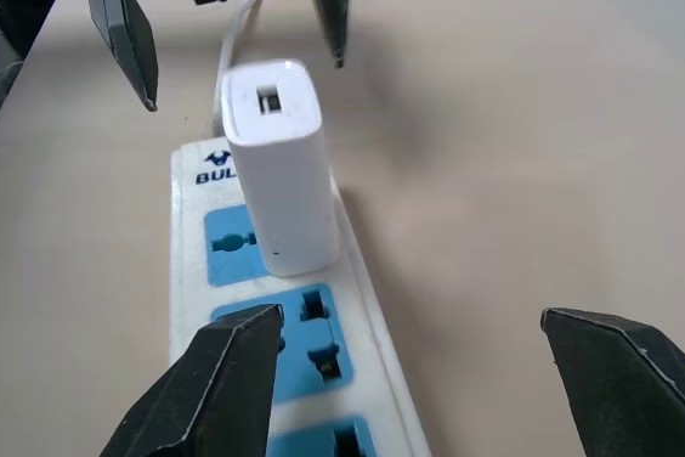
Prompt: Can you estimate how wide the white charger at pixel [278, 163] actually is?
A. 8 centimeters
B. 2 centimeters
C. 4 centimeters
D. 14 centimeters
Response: B

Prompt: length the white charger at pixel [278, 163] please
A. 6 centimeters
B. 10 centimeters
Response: A

